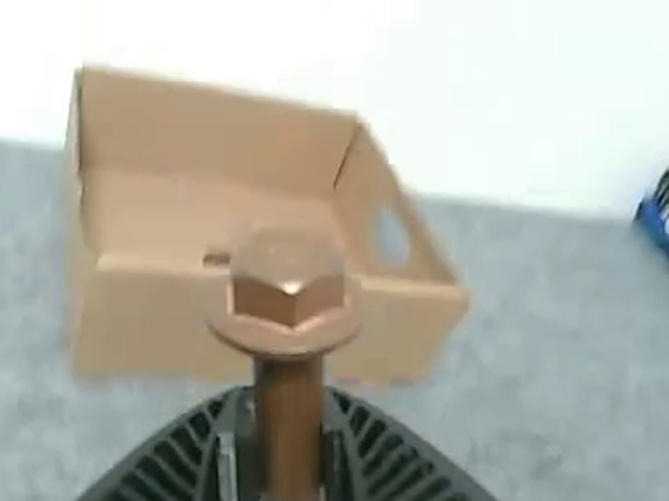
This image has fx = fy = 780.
viewer distance to the copper hex-head bolt near (284,379) (inches): 4.5
which farther pixel (441,317) vs pixel (234,40): pixel (234,40)
pixel (287,263) distance from viewpoint (inches): 4.3
pixel (258,56) depth value (inches): 20.9
